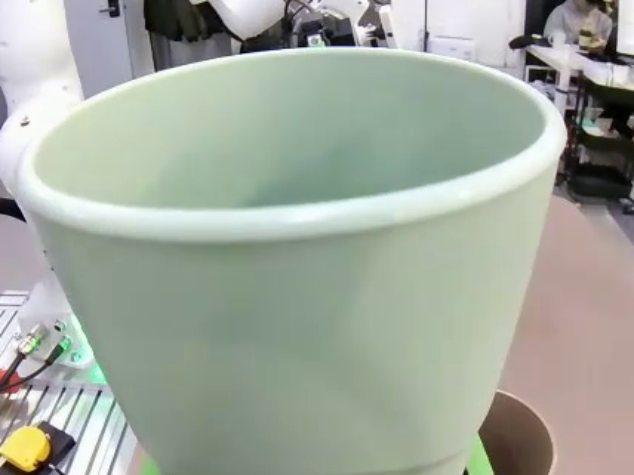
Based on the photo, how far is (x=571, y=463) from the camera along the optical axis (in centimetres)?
41.3

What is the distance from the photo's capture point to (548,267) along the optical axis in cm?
67.8

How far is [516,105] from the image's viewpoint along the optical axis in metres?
0.08

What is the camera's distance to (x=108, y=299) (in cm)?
5.9

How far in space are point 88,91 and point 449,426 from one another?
4125 millimetres

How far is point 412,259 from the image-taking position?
2.14 inches

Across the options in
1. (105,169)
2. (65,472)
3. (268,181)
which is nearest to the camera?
(105,169)

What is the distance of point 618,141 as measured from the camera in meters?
2.40

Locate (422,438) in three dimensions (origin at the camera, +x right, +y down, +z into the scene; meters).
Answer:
(0.016, 0.029, 0.073)

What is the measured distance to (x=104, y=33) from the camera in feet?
11.24

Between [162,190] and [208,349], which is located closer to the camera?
[208,349]

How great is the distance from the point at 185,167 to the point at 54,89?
569 mm

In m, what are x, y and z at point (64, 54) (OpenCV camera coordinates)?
(-0.303, -0.228, 0.574)

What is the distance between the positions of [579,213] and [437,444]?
84.1cm

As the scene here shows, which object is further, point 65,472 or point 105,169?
point 65,472

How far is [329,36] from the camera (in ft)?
2.39

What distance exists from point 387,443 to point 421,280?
1.10 inches

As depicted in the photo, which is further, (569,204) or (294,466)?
(569,204)

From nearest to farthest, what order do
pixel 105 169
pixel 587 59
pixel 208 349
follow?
1. pixel 208 349
2. pixel 105 169
3. pixel 587 59

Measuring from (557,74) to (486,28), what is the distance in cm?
115.4

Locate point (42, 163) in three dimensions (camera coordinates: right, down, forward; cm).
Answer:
(-4.1, -1.2, 7.2)

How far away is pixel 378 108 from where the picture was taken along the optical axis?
111 mm

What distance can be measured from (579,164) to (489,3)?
179.3 centimetres
